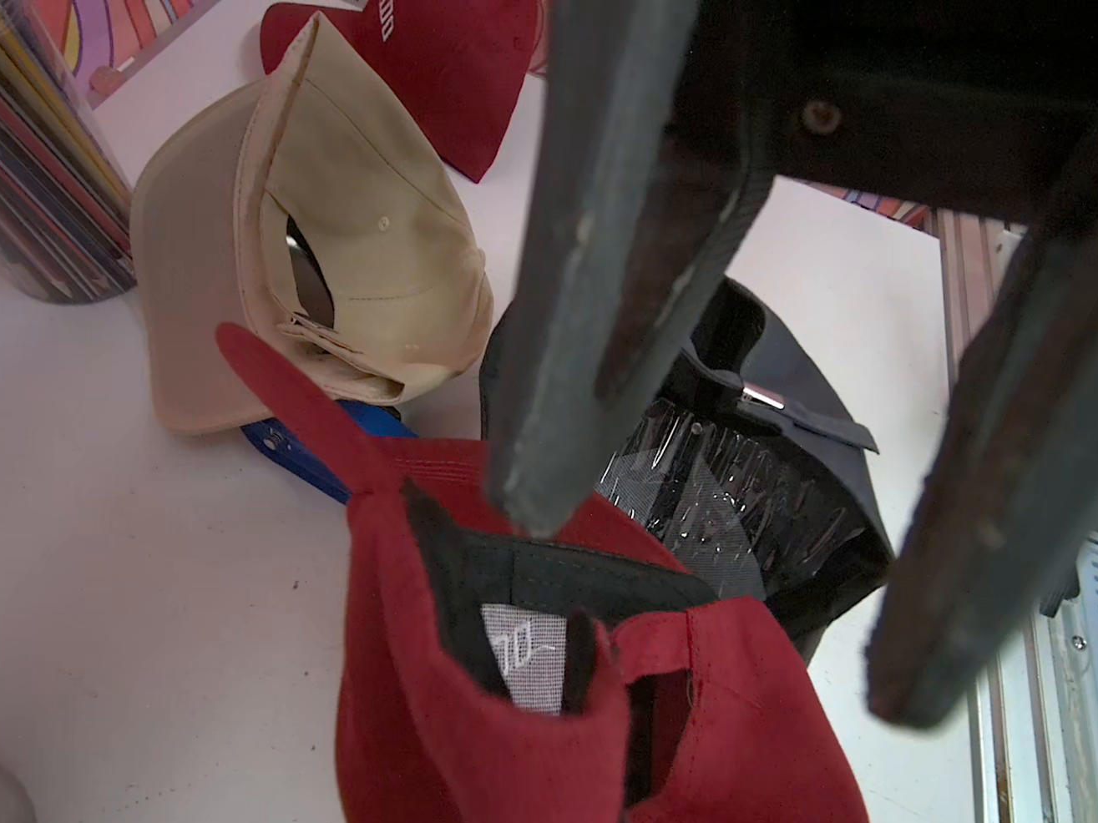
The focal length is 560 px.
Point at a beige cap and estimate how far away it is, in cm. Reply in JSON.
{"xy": [312, 151], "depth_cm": 32.5}
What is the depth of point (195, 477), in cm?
32.1
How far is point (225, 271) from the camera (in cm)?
32.7
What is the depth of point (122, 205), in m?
0.335
